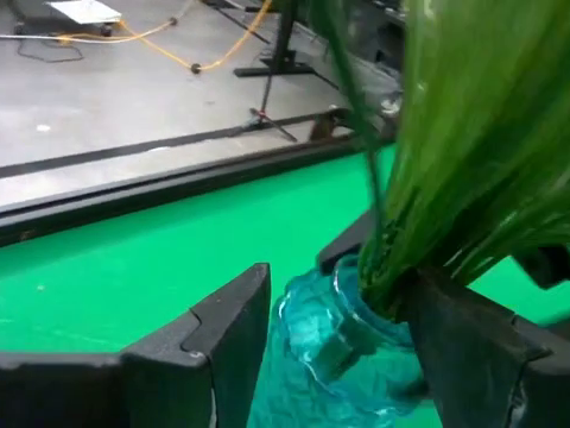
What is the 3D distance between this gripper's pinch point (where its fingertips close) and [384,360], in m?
0.029

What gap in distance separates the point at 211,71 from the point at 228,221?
8.166ft

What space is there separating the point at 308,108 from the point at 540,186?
251.2 cm

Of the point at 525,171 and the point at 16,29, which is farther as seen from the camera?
the point at 16,29

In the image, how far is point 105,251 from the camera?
0.254 metres

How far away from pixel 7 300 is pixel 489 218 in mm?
240

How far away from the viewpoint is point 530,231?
0.312ft

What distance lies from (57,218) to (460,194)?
254 millimetres

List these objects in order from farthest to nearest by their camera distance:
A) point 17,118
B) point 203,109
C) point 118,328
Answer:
point 203,109 > point 17,118 > point 118,328

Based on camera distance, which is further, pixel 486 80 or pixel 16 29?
pixel 16 29

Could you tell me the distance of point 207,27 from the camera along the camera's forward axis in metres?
3.086

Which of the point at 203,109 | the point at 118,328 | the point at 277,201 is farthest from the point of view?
the point at 203,109

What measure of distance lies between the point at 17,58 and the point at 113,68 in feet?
1.551

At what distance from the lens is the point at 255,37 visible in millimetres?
3170

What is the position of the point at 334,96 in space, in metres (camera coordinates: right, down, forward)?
(0.358, -0.847, 2.784)

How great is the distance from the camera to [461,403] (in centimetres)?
6.8

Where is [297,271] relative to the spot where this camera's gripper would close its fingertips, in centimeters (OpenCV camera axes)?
(-0.4, 2.2, 17.3)

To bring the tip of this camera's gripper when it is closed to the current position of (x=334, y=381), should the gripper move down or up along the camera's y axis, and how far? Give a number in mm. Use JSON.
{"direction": "down", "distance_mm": 32}

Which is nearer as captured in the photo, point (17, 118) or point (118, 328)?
point (118, 328)

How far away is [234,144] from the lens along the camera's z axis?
1985mm

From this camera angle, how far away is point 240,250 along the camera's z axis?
284 mm

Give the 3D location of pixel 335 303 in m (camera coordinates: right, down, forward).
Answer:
(0.015, 0.027, 0.116)

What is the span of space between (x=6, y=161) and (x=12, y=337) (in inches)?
64.22

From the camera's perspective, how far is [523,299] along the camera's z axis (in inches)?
12.50

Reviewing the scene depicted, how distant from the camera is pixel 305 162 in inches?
15.29

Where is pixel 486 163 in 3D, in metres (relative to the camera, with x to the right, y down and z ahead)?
(0.046, -0.012, 0.087)

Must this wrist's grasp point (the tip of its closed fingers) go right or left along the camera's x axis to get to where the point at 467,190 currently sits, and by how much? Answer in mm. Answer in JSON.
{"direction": "right", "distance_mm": 30}
